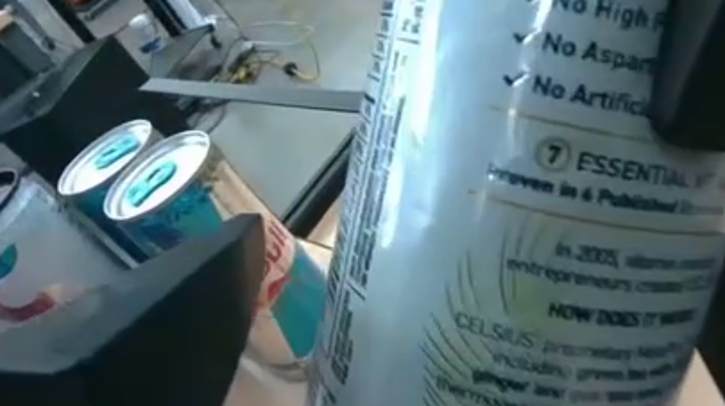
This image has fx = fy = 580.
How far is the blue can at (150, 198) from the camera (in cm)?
24.4
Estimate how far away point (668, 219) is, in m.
0.07
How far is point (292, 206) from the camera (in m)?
0.47
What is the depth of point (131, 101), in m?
2.37
